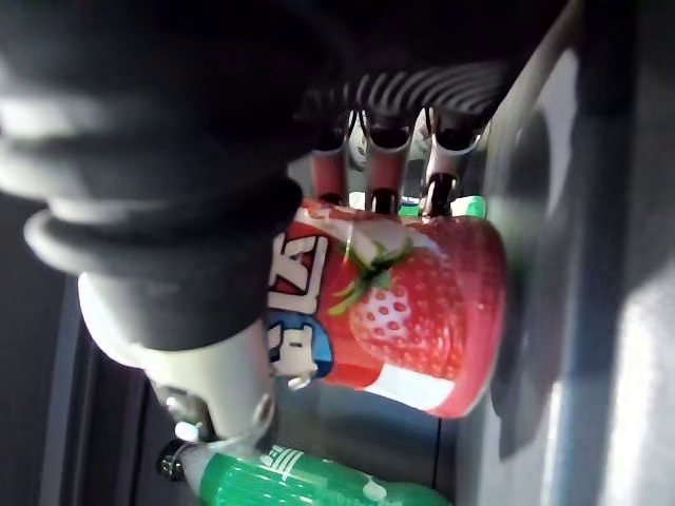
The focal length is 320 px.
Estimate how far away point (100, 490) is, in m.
0.322
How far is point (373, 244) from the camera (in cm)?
9.7
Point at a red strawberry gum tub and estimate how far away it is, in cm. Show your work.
Pixel: (385, 305)
Endpoints: (375, 393), (395, 217)
Size in the image = √((395 − 375)² + (393 − 217)²) = 177 px
Real size ≈ 5.7 cm
Distance = focal length × real size ÷ size in the image = 320 × 5.7 ÷ 177 = 10.3 cm
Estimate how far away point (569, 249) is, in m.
0.071
